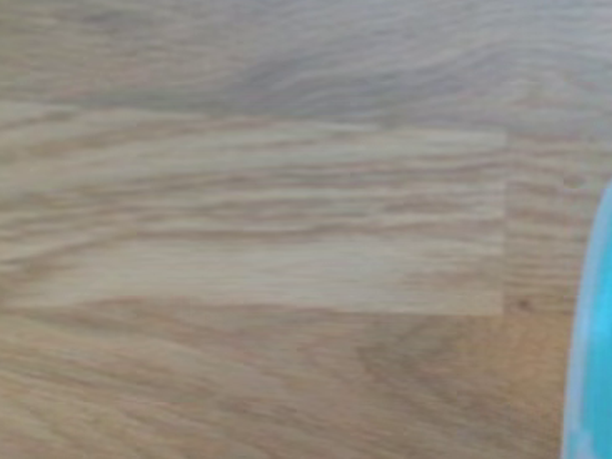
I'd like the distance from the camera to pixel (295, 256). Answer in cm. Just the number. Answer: 26.9
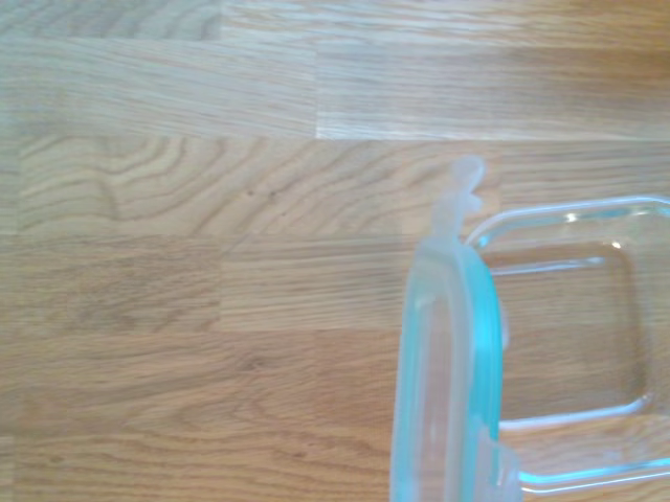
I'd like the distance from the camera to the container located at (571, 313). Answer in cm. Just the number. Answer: 34.2
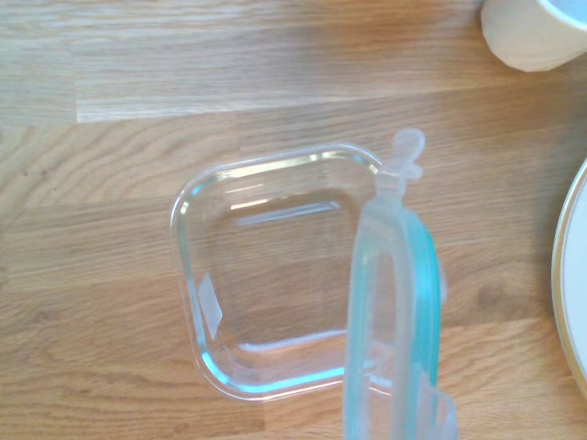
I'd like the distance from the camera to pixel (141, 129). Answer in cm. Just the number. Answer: 35.3
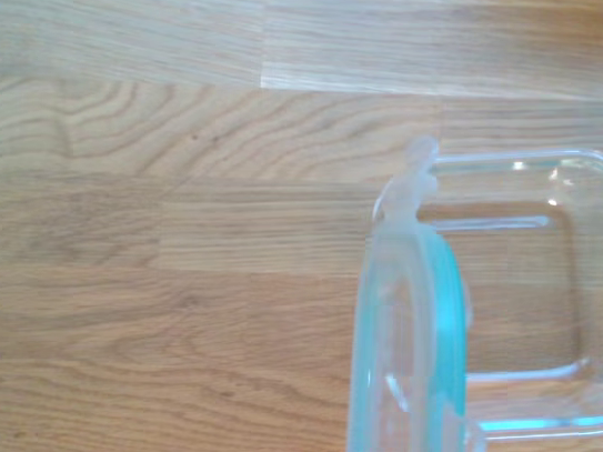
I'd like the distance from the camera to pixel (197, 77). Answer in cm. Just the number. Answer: 36.7
